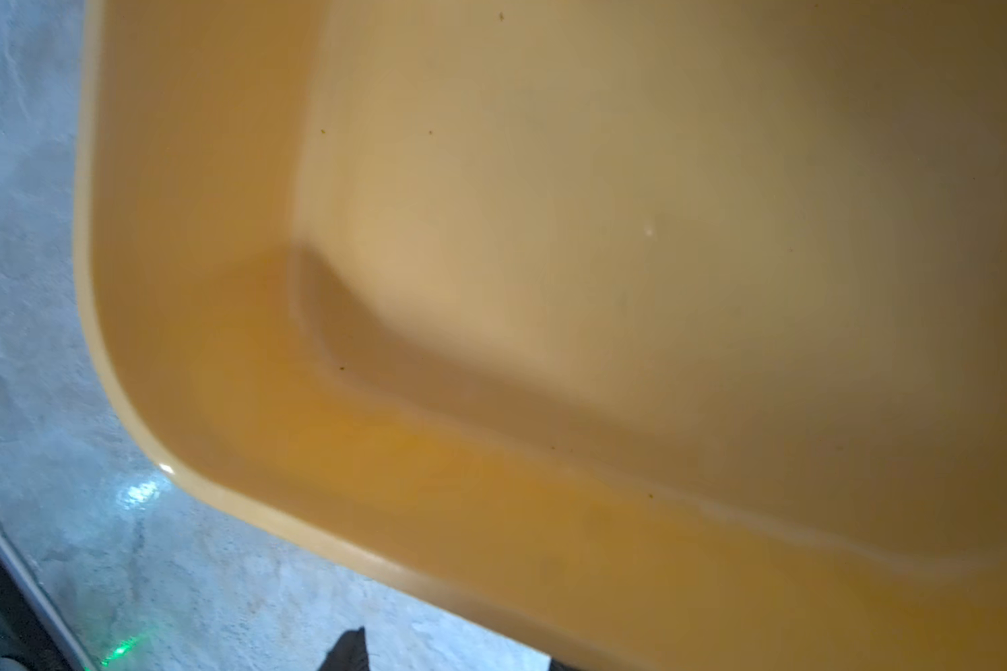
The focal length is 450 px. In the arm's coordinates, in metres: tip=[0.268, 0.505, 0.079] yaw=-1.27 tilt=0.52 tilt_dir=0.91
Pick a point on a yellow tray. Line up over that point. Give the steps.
Yellow tray: at (614, 299)
Spot straight below the gripper: (506, 555)
Gap right in the image ≈ 0.032 m
Gap up in the image ≈ 0.075 m
Image right, in the arm's axes = (cos(yaw), sin(yaw)) = (cos(-1.27), sin(-1.27)) = (0.296, -0.955)
Image up, in the arm's axes = (-sin(yaw), cos(yaw)) = (0.955, 0.296)
Move = gap right × image right + gap up × image up = 0.032 × (0.296, -0.955) + 0.075 × (0.955, 0.296) = (0.081, -0.008) m
New position = tip + move = (0.268, 0.505) + (0.081, -0.008) = (0.349, 0.497) m
Length of the move = √(0.081² + (-0.008)²) = 0.081 m
Lined up already (within 0.02 m)? 0.081 ≥ 0.02, so no
